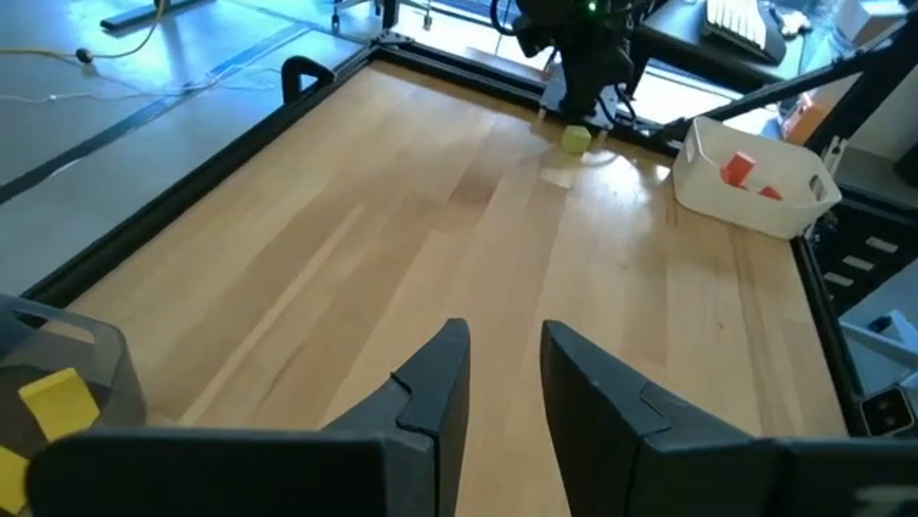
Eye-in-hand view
What planar move lines the claw up with the yellow block at (59, 401), no forward motion? Roughly is fine. left by 28 cm and down by 14 cm
What is the depth gap between the gripper fingertips and the yellow block at (59, 401), along the approach direction only? Roughly is fine. approximately 16 cm
